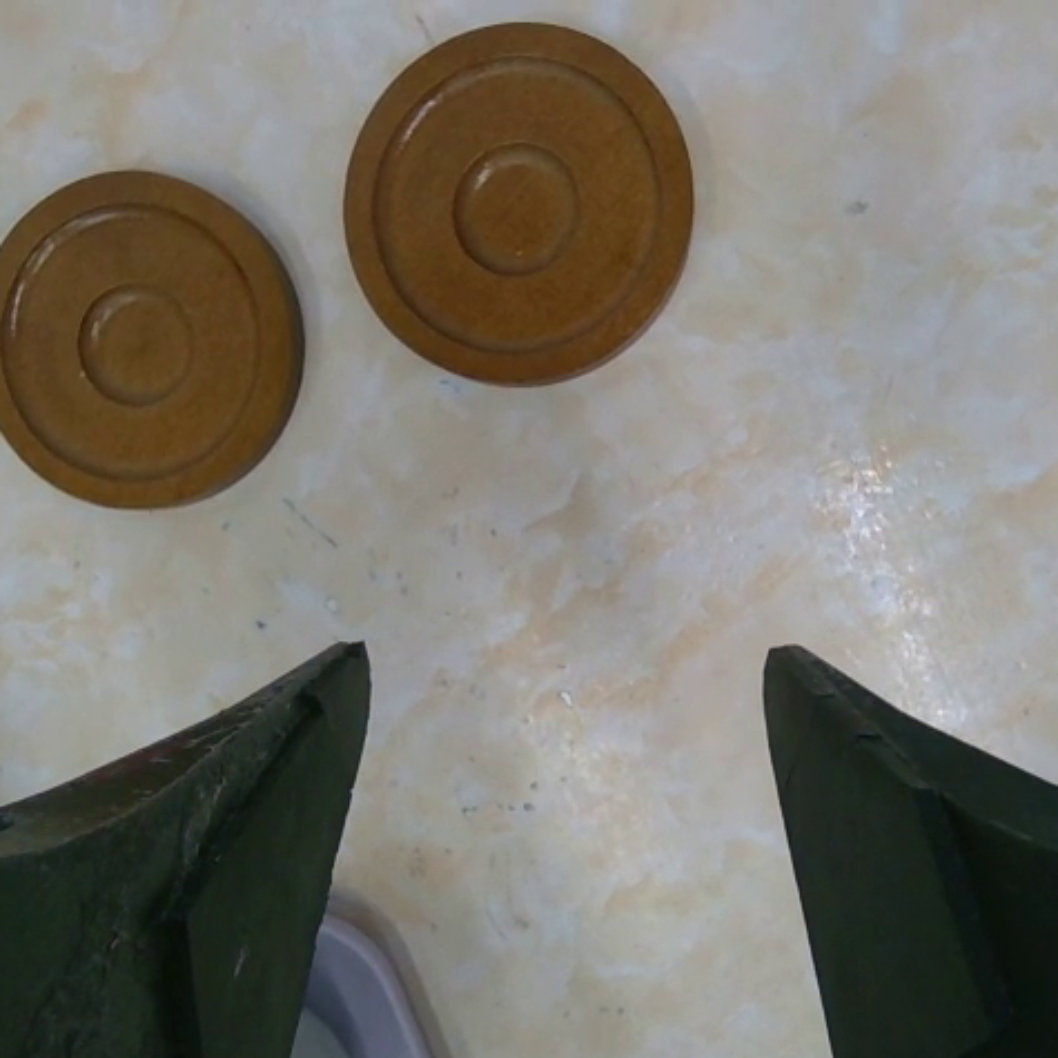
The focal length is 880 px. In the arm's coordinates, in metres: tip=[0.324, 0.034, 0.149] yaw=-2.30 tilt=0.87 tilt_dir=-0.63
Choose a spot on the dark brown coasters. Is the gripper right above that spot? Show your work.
Dark brown coasters: at (139, 337)
Spot straight below the gripper: (620, 601)
Gap right in the picture ≈ -0.158 m
Gap up in the picture ≈ 0.085 m
Picture right, in the arm's axes = (cos(yaw), sin(yaw)) = (cos(-2.30), sin(-2.30)) = (-0.666, -0.746)
Picture up, in the arm's axes = (-sin(yaw), cos(yaw)) = (0.746, -0.666)
Move = gap right × picture right + gap up × picture up = -0.158 × (-0.666, -0.746) + 0.085 × (0.746, -0.666) = (0.169, 0.061) m
Goal = tip + move = (0.324, 0.034) + (0.169, 0.061) = (0.493, 0.095) m
Length of the move = √(0.169² + 0.061²) = 0.180 m
Lined up (within 0.02 m)? 0.180 ≥ 0.02, so no
